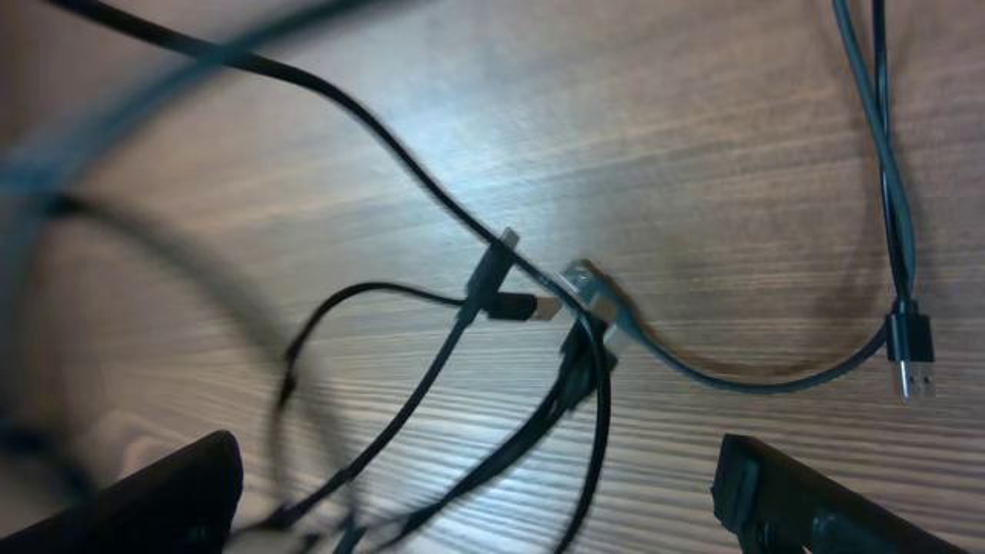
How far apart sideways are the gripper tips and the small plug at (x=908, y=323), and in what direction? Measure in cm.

15.9 cm right.

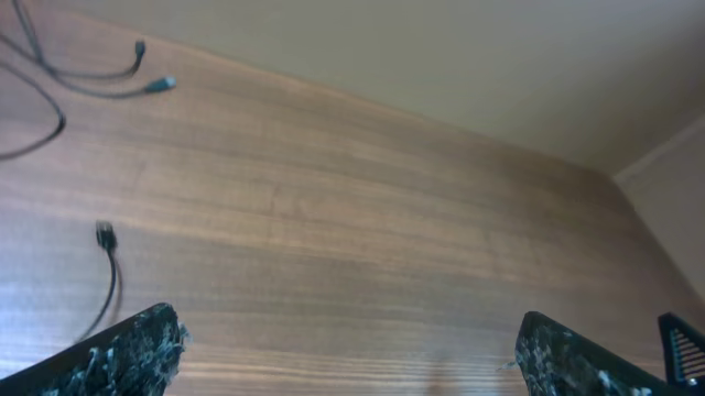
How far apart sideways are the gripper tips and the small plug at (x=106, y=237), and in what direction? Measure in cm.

25.9 cm left.

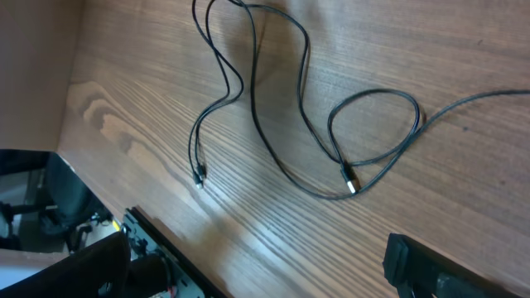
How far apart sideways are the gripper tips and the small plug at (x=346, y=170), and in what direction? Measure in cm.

9.1 cm right.

